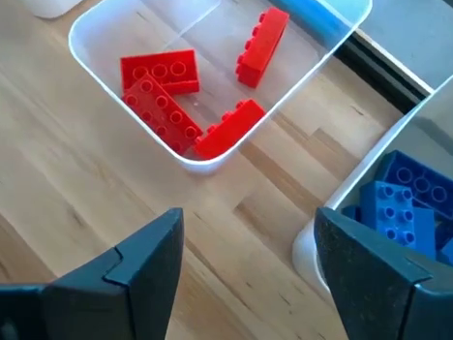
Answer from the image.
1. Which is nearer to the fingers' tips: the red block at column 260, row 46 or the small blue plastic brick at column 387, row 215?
the small blue plastic brick
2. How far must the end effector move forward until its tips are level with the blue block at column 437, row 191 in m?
0.142 meters
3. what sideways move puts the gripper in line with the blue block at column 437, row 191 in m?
right by 0.169 meters
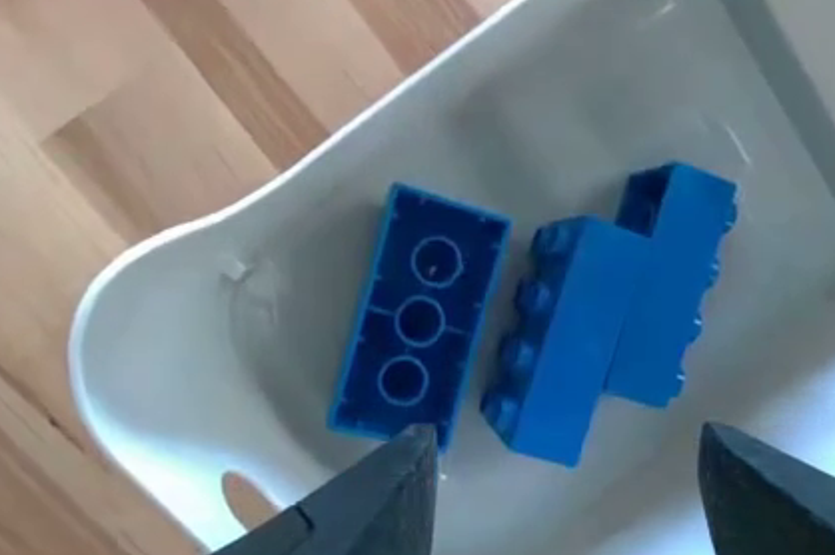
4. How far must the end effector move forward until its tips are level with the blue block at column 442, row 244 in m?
0.069 meters
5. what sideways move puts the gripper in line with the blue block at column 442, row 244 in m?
left by 0.029 meters
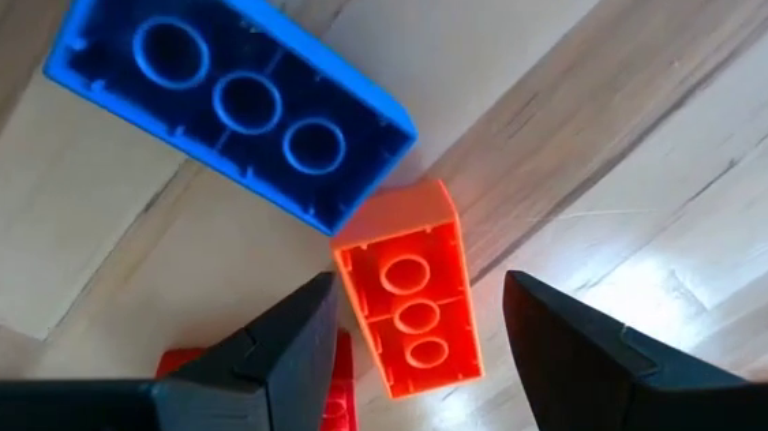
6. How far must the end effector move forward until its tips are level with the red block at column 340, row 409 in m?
0.016 meters
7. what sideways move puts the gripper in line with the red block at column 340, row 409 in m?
left by 0.025 meters
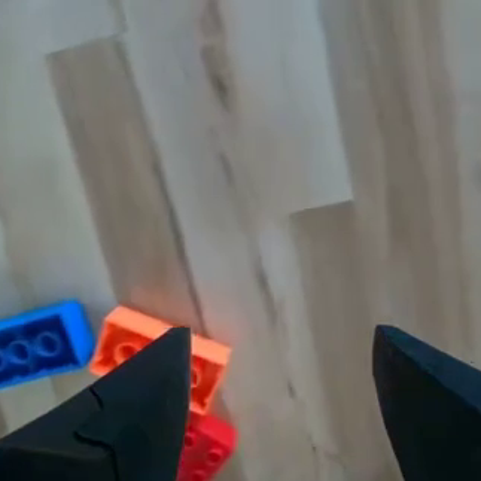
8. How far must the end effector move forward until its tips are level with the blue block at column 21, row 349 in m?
0.128 meters
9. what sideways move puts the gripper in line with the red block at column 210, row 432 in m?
left by 0.027 meters
